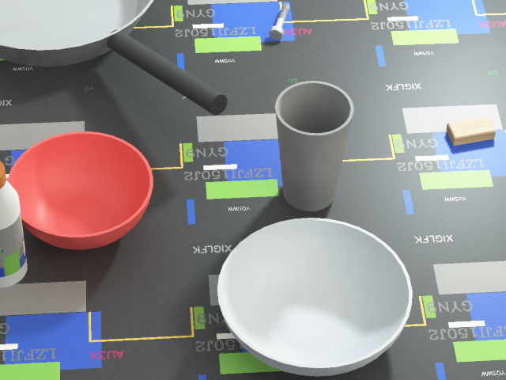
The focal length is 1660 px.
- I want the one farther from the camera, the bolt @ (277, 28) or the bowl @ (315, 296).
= bolt
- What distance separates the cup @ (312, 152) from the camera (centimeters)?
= 153
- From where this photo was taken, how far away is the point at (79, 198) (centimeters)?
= 160
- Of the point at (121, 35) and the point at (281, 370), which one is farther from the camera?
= point at (121, 35)
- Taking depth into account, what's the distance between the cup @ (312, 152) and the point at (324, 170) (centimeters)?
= 3
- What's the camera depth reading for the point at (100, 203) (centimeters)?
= 160
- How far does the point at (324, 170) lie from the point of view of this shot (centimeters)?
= 156
